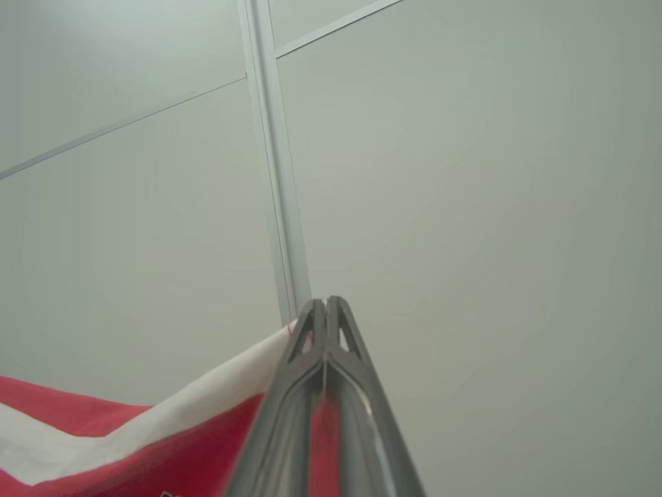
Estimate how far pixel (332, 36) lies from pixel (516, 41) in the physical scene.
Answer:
About 29.7 cm.
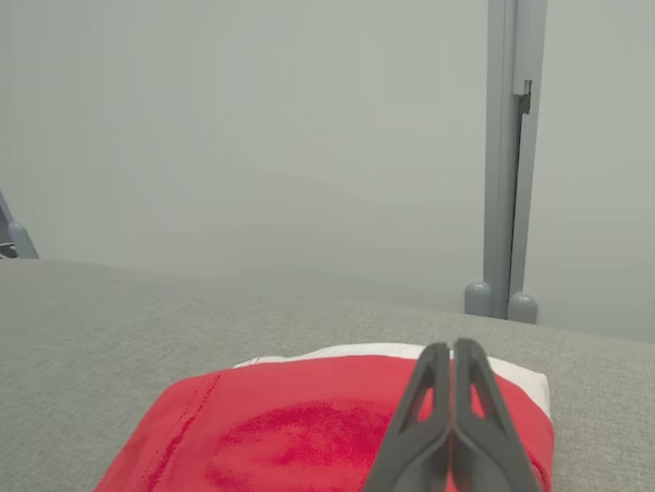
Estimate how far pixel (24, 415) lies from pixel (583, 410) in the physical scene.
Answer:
About 31.4 cm.
